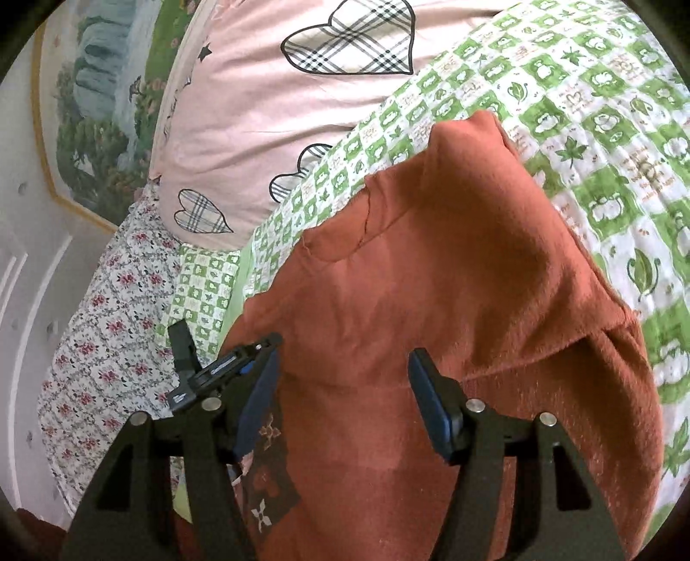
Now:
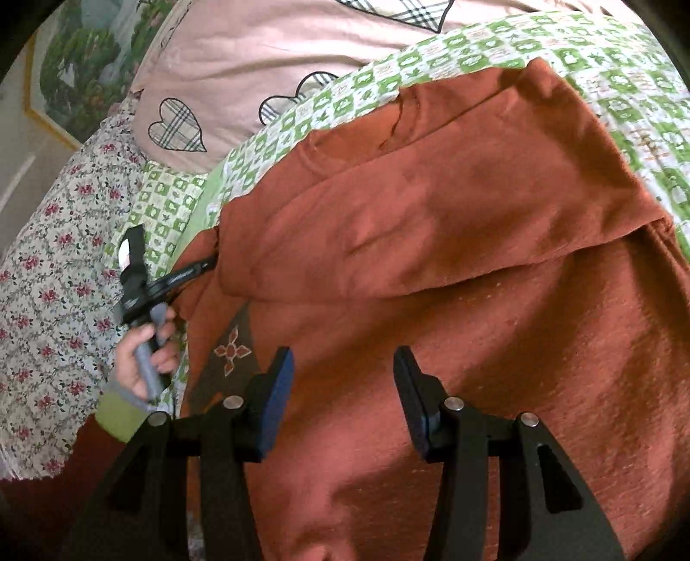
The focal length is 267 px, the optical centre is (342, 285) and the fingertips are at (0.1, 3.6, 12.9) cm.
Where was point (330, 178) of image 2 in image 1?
[327, 275]
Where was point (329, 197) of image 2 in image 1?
[329, 293]
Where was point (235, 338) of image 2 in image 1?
[271, 422]
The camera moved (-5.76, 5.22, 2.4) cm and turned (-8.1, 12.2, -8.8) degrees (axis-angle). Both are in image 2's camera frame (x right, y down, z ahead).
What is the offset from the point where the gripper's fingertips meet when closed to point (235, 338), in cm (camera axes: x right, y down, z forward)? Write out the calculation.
Same point in image 1: (271, 422)
Lens distortion: too large to triangulate
Depth by eye ~ 27.1 cm
Right of the camera ~ -11.7 cm
Down from the camera ~ 5.9 cm
Offset = (right, down, depth) - fingertips = (-11.7, 5.9, 27.1) - (0.1, 3.6, 12.9) = (-11.8, 2.3, 14.2) cm
If I closed now, would that point be between the fingertips? no
